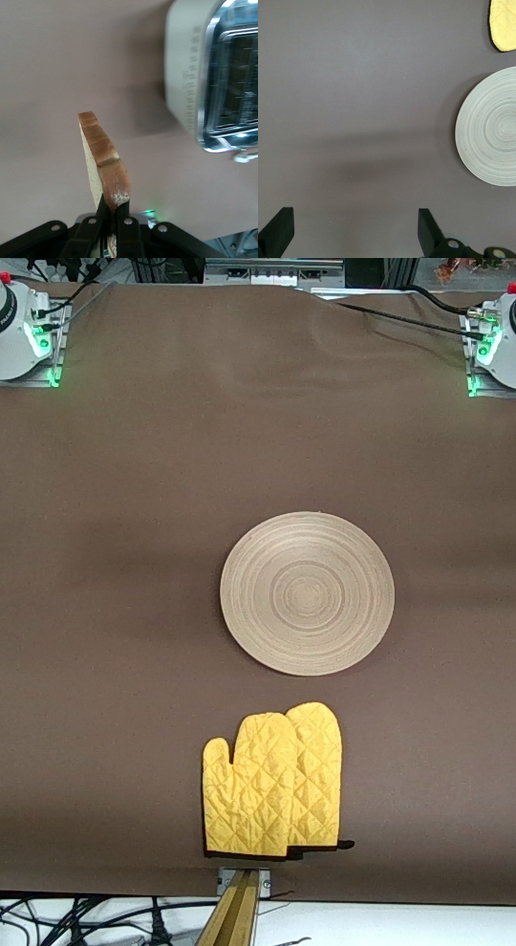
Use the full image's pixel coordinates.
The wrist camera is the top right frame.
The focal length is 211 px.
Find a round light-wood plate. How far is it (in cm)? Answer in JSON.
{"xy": [502, 126], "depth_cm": 52.7}
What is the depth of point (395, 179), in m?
0.566
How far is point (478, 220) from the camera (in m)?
0.594
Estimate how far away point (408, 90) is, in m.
0.521
